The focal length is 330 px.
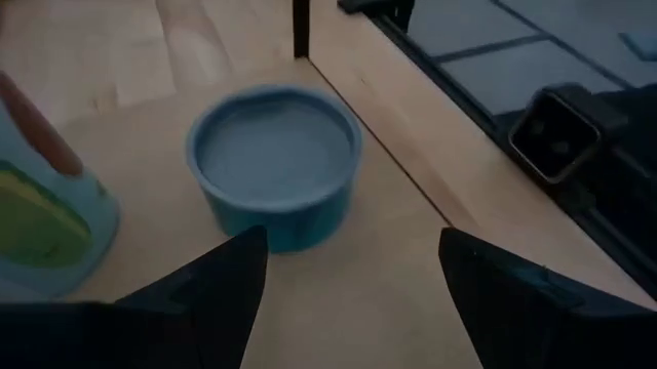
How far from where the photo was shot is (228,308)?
2.83 inches

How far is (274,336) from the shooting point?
125mm

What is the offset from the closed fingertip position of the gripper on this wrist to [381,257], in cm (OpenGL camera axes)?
(1.2, -1.2, -3.6)

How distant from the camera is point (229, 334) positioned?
0.241ft

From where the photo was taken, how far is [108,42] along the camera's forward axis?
0.302 meters

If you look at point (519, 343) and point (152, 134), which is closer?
point (519, 343)

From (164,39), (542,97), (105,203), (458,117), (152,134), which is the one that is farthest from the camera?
(164,39)

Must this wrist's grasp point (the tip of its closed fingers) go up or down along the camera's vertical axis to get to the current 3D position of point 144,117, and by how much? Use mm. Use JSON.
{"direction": "up", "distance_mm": 58}

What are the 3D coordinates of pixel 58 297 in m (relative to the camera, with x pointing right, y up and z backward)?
(-0.103, -0.042, -0.124)

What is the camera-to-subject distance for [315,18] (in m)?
0.348

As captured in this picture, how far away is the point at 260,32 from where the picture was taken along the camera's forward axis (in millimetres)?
326

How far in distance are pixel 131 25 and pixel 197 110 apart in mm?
212

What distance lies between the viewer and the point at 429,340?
0.415 feet

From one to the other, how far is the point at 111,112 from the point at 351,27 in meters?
0.248

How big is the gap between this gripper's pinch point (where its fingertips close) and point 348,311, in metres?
0.037

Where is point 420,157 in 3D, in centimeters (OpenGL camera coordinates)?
(6.4, 2.2, -23.7)

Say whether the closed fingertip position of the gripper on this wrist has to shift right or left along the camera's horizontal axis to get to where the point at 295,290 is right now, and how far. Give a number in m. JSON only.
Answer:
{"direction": "left", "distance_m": 0.025}

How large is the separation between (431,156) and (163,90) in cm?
21.4

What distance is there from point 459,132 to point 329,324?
0.188 m

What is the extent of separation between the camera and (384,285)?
13.8cm

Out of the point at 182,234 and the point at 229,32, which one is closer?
the point at 182,234

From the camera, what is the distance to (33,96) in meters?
0.252

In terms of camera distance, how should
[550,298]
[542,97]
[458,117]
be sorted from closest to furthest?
[550,298] < [542,97] < [458,117]

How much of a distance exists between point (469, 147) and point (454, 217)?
6.8cm

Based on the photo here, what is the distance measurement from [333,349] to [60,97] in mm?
278

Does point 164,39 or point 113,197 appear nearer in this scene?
point 113,197

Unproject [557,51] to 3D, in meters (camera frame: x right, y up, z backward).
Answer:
(0.969, 0.581, -1.403)
